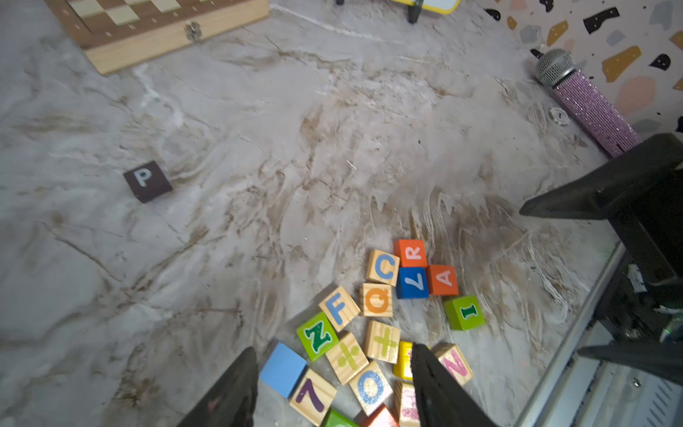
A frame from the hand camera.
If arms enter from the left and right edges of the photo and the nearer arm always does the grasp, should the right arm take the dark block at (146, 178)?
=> no
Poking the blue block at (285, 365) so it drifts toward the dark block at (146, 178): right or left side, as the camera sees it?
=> right
